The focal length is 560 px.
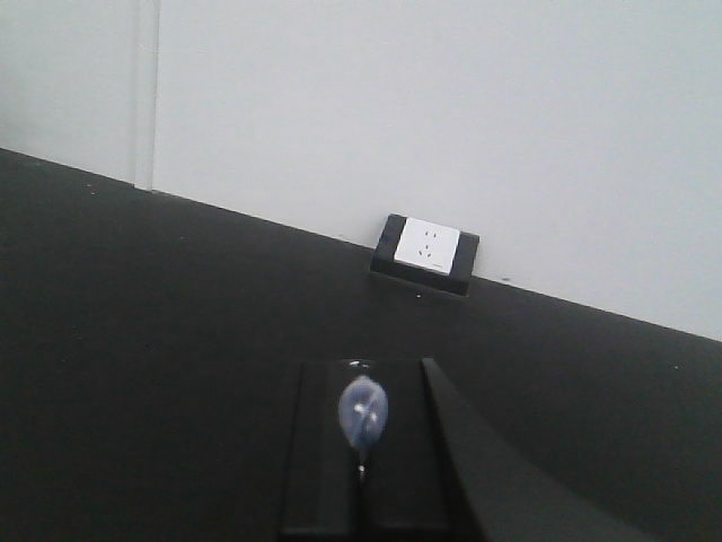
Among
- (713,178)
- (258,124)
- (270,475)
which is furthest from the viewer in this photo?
(258,124)

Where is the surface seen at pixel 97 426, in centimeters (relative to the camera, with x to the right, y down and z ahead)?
(-21.6, 14.1, 46.1)

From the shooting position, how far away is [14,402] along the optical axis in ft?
1.537

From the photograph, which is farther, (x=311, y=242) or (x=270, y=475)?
(x=311, y=242)

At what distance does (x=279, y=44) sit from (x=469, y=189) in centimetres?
36.0

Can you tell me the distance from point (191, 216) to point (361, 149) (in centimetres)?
29.4

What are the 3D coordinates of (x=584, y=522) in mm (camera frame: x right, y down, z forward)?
(27, 32, 68)

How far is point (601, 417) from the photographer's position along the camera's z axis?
59.4 centimetres

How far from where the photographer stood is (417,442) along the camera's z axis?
0.307ft

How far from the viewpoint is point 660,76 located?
734 mm

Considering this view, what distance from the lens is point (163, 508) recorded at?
0.398 m

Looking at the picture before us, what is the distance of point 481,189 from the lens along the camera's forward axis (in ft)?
2.751

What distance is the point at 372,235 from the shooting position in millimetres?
906

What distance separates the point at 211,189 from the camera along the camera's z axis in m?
0.948

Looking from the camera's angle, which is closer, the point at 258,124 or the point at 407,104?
the point at 407,104

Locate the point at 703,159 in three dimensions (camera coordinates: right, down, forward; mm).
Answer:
(461, -128, 754)

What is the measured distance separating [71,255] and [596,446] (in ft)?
2.115

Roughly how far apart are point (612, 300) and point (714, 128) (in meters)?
0.275

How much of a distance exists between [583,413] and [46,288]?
60.6cm

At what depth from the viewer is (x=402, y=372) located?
0.111 metres

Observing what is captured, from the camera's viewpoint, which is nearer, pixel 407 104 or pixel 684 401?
pixel 684 401

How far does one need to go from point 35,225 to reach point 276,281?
0.342 metres

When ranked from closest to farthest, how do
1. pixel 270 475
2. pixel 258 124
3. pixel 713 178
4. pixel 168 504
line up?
pixel 270 475 < pixel 168 504 < pixel 713 178 < pixel 258 124
